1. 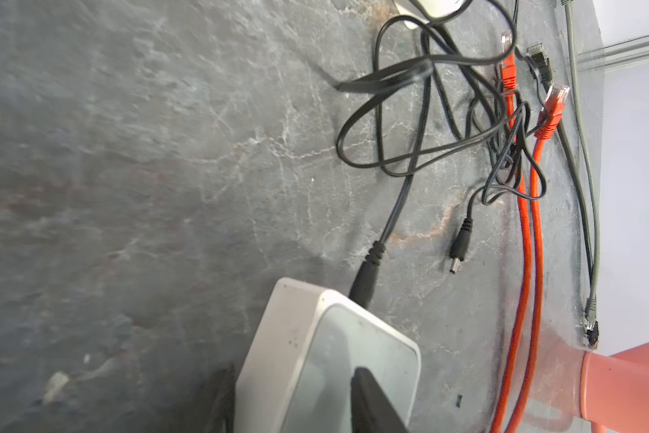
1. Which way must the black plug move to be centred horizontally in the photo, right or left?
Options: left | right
left
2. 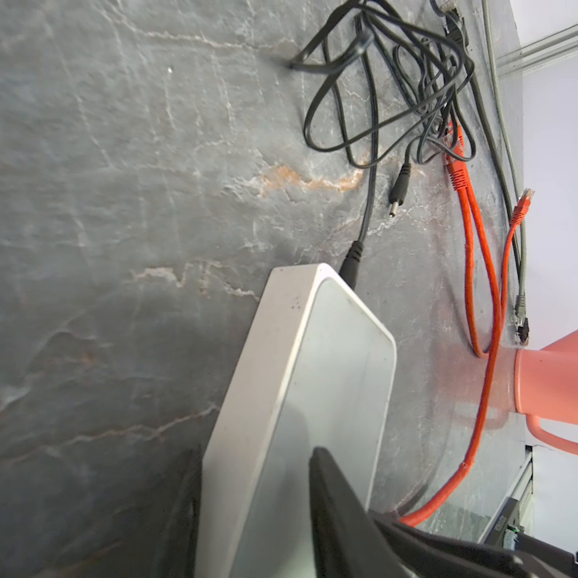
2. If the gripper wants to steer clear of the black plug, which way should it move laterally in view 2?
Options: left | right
left
